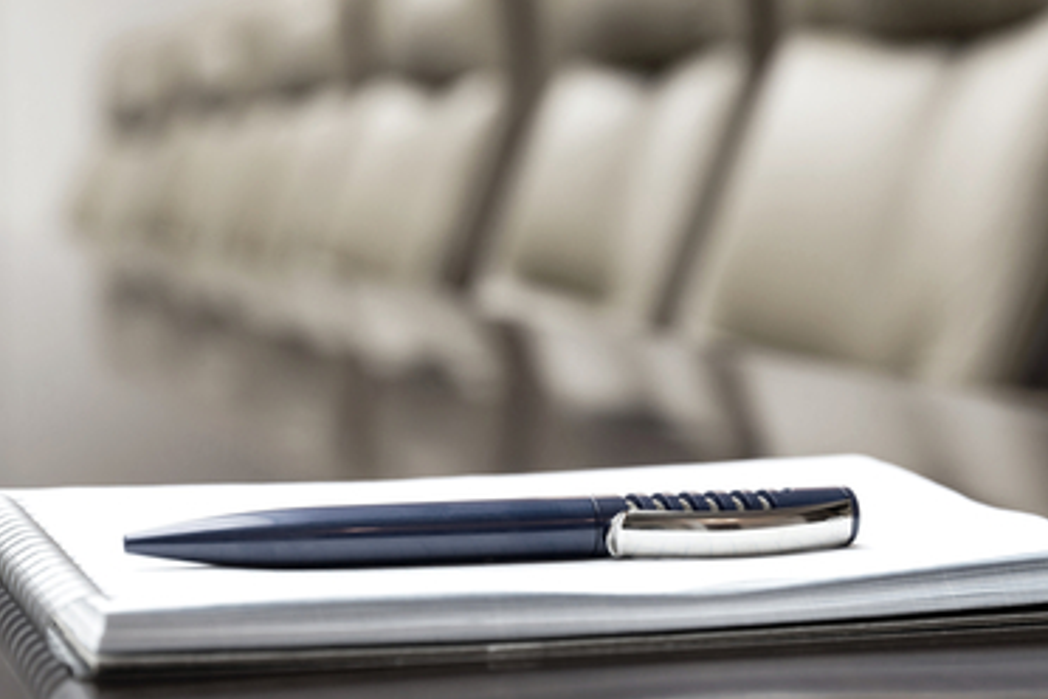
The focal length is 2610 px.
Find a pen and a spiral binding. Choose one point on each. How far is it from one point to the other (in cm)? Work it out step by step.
Pen: pixel (519, 528), depth ≈ 47.1 cm
Spiral binding: pixel (23, 556), depth ≈ 48.0 cm
Gap in the image plane ≈ 9.1 cm
Depth gap = 48.0 − 47.1 = 0.9 cm
Total distance = √(gap in the image plane² + depth gap²) = √(9.1² + 0.9²) = 9.1 cm
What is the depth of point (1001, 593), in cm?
47.4
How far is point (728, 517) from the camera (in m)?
0.486
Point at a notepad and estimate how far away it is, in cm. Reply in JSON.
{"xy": [522, 601], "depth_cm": 44.9}
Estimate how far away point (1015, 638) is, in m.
0.470
